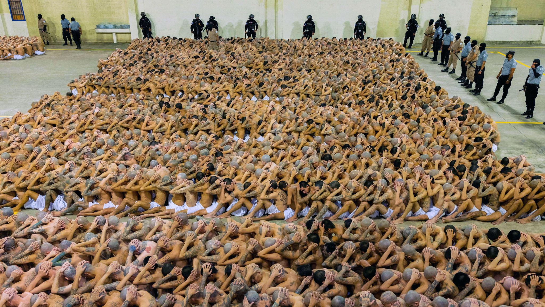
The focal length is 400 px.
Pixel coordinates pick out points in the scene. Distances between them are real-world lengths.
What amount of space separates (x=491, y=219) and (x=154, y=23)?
21.9m

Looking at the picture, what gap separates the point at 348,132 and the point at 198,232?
476 centimetres

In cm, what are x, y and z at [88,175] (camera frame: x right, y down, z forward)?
(-349, 42, 750)

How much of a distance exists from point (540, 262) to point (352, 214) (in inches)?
112

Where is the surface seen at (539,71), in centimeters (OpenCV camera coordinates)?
(753, -231, 1117)

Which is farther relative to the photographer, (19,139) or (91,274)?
(19,139)

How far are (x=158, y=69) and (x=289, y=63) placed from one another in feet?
15.8

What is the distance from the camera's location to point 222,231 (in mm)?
5906

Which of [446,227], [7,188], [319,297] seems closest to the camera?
[319,297]

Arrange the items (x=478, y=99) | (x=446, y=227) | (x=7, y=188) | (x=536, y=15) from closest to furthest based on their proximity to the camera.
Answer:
(x=446, y=227) < (x=7, y=188) < (x=478, y=99) < (x=536, y=15)

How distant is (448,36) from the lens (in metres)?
17.8

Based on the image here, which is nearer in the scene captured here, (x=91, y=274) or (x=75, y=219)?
(x=91, y=274)

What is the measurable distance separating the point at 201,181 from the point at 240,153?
1231mm

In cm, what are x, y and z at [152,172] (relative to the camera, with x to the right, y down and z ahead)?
(-218, 34, 720)

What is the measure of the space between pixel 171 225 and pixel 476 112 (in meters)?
8.10

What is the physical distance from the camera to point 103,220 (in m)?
5.81

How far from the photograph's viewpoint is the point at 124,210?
725cm

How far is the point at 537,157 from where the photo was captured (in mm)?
9492

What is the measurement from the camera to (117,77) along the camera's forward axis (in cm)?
1307

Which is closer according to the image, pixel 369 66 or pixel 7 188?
pixel 7 188

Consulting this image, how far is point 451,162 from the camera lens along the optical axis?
757 centimetres

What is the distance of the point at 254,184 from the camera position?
710 centimetres

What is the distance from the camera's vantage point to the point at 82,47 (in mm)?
23703
